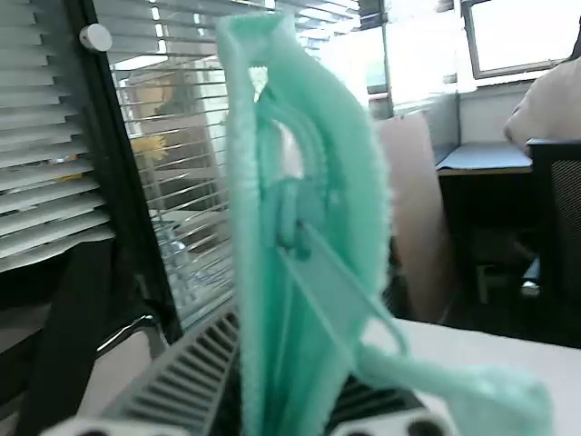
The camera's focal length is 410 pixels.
* **which nearer the spot at (166, 140) or the spot at (53, 142):** The spot at (53, 142).
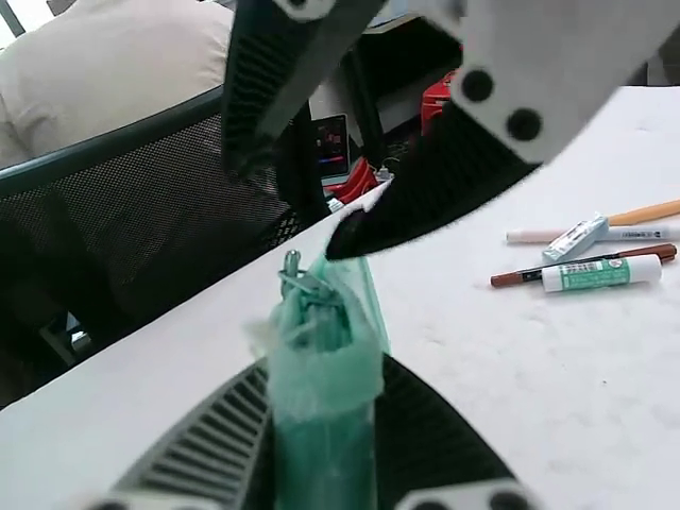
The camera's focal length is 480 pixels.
* **which nearer the spot at (554, 474) or the green label @ (595, 274):** The spot at (554, 474).
